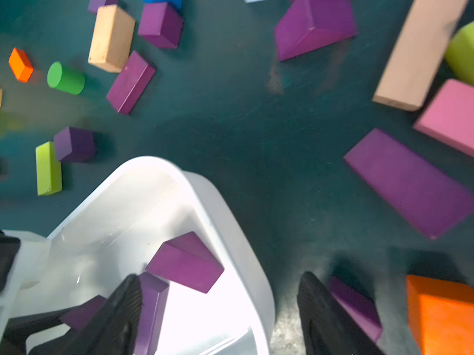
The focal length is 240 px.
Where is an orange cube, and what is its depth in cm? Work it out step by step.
Position in the image: (20, 64)
Edges: (13, 50), (28, 80)
Size in the image = √((28 - 13)² + (80 - 50)²) = 34 px
Actual size ≈ 5.3 cm
Distance from the camera = focal length × actual size / size in the image = 240 × 5.3 / 34 = 37.4 cm
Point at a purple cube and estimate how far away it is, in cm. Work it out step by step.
Position in the image: (160, 28)
Edges: (140, 19), (182, 29)
Size in the image = √((182 - 140)² + (29 - 19)²) = 43 px
Actual size ≈ 4.1 cm
Distance from the camera = focal length × actual size / size in the image = 240 × 4.1 / 43 = 22.9 cm
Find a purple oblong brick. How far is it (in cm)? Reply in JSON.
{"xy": [433, 202], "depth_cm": 13.1}
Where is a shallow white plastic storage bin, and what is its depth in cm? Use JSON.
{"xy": [153, 202], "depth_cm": 23.4}
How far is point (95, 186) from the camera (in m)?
0.283
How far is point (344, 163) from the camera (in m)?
0.171
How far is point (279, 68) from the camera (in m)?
0.199
